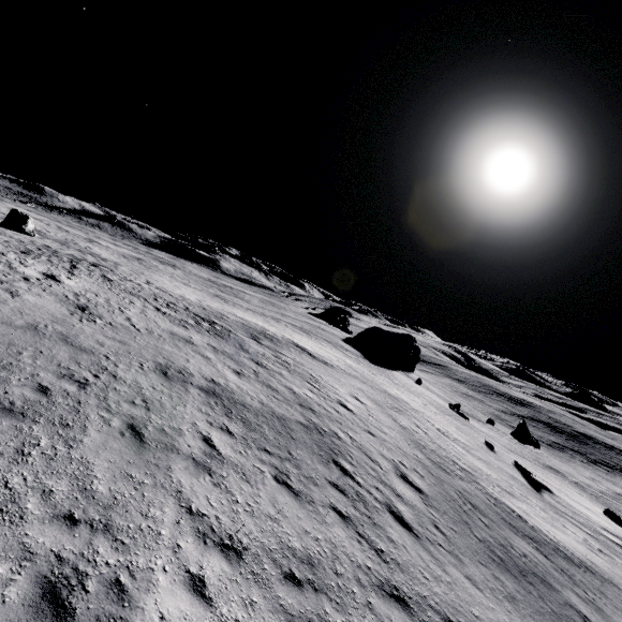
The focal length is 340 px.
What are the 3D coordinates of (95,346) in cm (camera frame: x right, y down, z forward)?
(-733, 126, 1144)

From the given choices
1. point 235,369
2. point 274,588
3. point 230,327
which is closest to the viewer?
point 274,588

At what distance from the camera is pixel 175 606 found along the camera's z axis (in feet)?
16.0

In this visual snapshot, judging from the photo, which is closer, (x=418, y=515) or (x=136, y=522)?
(x=136, y=522)

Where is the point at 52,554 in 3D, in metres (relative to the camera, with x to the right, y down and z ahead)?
(-3.63, 3.43, 4.70)

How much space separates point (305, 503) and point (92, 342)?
8815 millimetres

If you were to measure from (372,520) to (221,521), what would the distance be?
499cm

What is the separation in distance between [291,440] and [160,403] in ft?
14.9

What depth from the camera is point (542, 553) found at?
13818 millimetres

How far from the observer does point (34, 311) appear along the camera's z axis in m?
12.1

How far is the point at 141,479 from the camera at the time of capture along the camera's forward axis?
6.76 metres

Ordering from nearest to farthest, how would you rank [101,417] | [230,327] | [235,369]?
[101,417]
[235,369]
[230,327]

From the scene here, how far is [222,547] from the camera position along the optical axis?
6.31m

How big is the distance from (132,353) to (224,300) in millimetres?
35017

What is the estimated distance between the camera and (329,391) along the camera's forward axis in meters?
19.9

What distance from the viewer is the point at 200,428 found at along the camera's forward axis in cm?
961

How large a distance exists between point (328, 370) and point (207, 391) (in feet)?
47.7

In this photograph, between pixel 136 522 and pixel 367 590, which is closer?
pixel 136 522

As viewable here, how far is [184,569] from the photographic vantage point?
18.0 ft

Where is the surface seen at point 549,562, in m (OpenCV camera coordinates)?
(9.08, 9.64, 13.45)

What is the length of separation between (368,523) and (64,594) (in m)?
7.49

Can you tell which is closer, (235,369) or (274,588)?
(274,588)

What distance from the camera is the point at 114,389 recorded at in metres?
9.42
